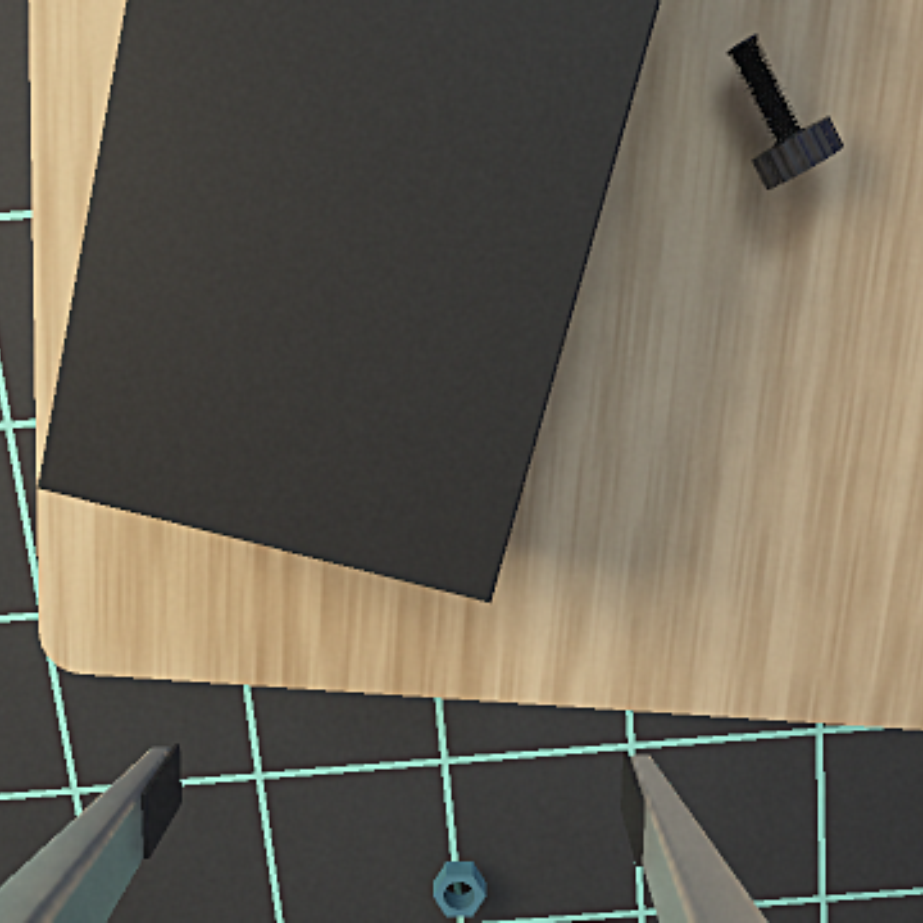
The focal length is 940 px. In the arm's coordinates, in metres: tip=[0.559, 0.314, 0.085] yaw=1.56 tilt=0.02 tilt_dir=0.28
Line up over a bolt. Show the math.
Bolt: at (783, 126)
Going straight down, the gripper lands at: (432, 552)
Gap right in the picture ≈ 0.082 m
Gap up in the picture ≈ 0.107 m
Picture right, in the arm's axes = (cos(yaw), sin(yaw)) = (cos(1.56), sin(1.56)) = (0.011, 1.000)
Picture up, in the arm's axes = (-sin(yaw), cos(yaw)) = (-1.000, 0.011)
Move = gap right · picture right + gap up · picture up = 0.082 · (0.011, 1.000) + 0.107 · (-1.000, 0.011) = (-0.106, 0.083) m
Goal = tip + move = (0.559, 0.314) + (-0.106, 0.083) = (0.453, 0.397) m
Distance to move = √((-0.106)² + 0.083²) = 0.135 m
Lined up to begin with (within 0.02 m)? 0.135 ≥ 0.02, so no
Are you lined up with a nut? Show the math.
Nut: at (460, 901)
Going straight down, the gripper lands at: (432, 552)
Gap right in the picture ≈ 0.008 m
Gap up in the picture ≈ -0.103 m
Picture right, in the arm's axes = (cos(yaw), sin(yaw)) = (cos(1.56), sin(1.56)) = (0.011, 1.000)
Picture up, in the arm's axes = (-sin(yaw), cos(yaw)) = (-1.000, 0.011)
Move = gap right · picture right + gap up · picture up = 0.008 · (0.011, 1.000) + (-0.103) · (-1.000, 0.011) = (0.103, 0.007) m
Goal = tip + move = (0.559, 0.314) + (0.103, 0.007) = (0.662, 0.321) m
Distance to move = √(0.103² + 0.007²) = 0.103 m
Lined up (within 0.02 m)? 0.103 ≥ 0.02, so no
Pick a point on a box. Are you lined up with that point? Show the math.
Box: at (339, 270)
Going straight down, the gripper lands at: (432, 552)
Gap right in the picture ≈ -0.017 m
Gap up in the picture ≈ 0.073 m
Picture right, in the arm's axes = (cos(yaw), sin(yaw)) = (cos(1.56), sin(1.56)) = (0.011, 1.000)
Picture up, in the arm's axes = (-sin(yaw), cos(yaw)) = (-1.000, 0.011)
Move = gap right · picture right + gap up · picture up = -0.017 · (0.011, 1.000) + 0.073 · (-1.000, 0.011) = (-0.073, -0.016) m
Goal = tip + move = (0.559, 0.314) + (-0.073, -0.016) = (0.486, 0.298) m
Distance to move = √((-0.073)² + (-0.016)²) = 0.075 m
Lined up (within 0.02 m)? 0.075 ≥ 0.02, so no
